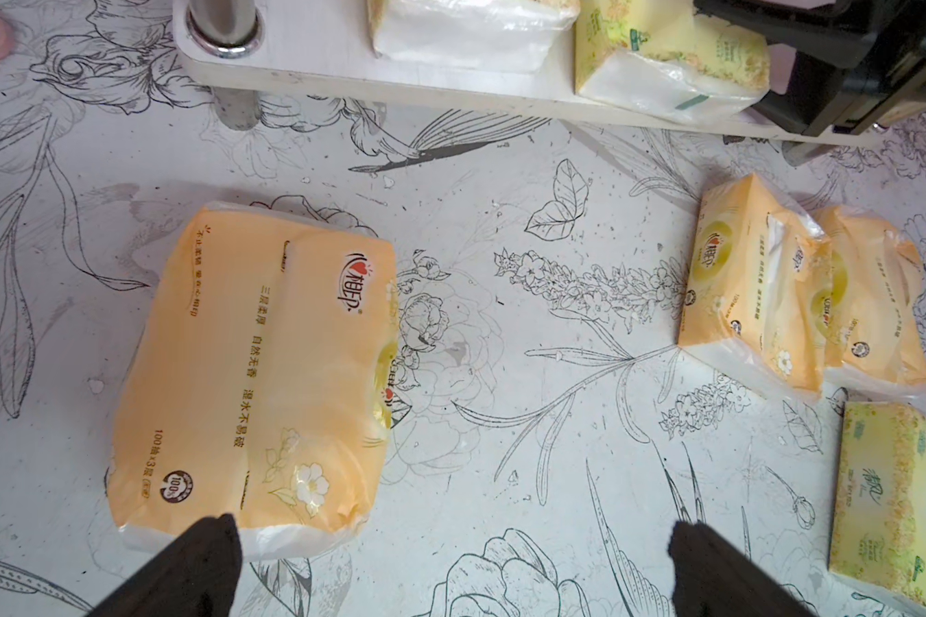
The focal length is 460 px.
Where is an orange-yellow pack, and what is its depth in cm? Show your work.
Position in the image: (254, 382)
Edges: (131, 367), (391, 412)
Size in the image = √((391 - 131)² + (412 - 367)²) = 264 px
Physical size ≈ 10.7 cm
Distance = focal length × physical size / size in the image = 460 × 10.7 / 264 = 18.6 cm
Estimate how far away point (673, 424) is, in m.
0.313
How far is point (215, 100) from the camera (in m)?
0.235
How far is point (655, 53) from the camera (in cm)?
23.4
